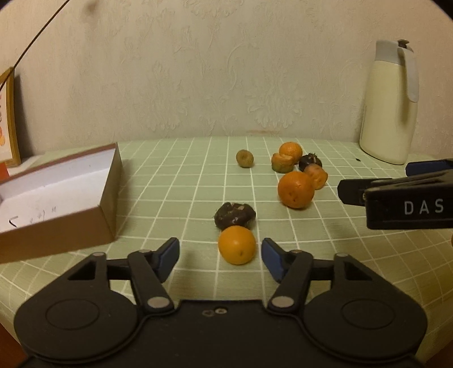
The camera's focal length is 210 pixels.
Pulling the brown cardboard box at 59,206 to centre it in the picture: is the trailing edge its left or right side?

left

Were the brown cardboard box at 59,206 exchanged with an item placed at the very middle of the picture, in which direction, left or right, would the brown cardboard box at 59,206 be carried?

right

